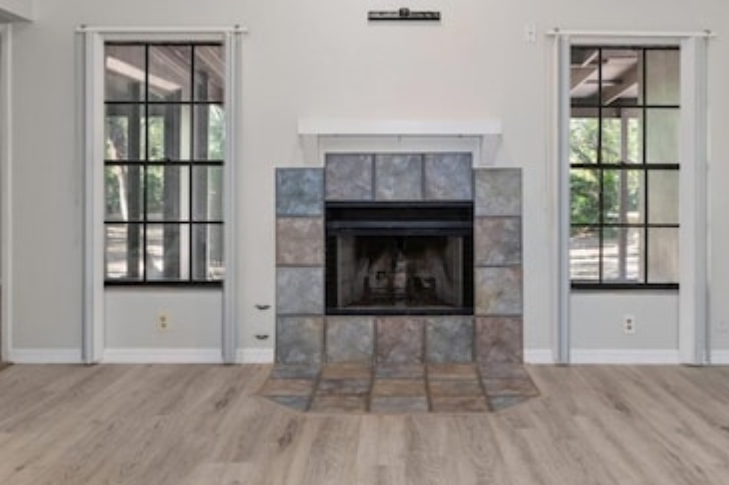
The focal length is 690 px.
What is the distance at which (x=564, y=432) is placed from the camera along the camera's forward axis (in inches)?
123

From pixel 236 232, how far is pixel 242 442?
148 centimetres

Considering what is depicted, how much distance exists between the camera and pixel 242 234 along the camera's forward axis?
4.26 m

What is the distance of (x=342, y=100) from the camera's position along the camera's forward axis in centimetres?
413

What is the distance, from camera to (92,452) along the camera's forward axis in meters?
3.03

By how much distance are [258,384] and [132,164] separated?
1595 mm

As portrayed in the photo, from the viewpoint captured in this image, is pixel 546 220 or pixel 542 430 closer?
pixel 542 430

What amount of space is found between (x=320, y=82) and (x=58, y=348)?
2.26 meters

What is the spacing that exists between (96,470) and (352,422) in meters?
1.09

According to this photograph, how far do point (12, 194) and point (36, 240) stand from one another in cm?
32

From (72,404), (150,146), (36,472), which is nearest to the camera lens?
(36,472)

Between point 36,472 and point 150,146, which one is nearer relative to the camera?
point 36,472

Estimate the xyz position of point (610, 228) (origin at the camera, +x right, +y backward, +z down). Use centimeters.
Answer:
(155, -425, -9)

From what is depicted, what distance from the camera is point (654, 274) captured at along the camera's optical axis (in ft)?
13.9

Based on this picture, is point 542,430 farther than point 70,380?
No

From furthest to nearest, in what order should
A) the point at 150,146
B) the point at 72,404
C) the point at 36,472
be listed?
the point at 150,146, the point at 72,404, the point at 36,472

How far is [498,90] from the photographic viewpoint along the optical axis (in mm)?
4072

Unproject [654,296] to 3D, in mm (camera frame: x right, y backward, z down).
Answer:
(1807, -4228, 331)

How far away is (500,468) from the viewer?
2763mm

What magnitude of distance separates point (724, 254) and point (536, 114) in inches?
56.9

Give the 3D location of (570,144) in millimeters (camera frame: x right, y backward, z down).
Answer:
(1280, -4151, -610)

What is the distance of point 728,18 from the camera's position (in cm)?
397

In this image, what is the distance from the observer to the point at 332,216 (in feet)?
14.0
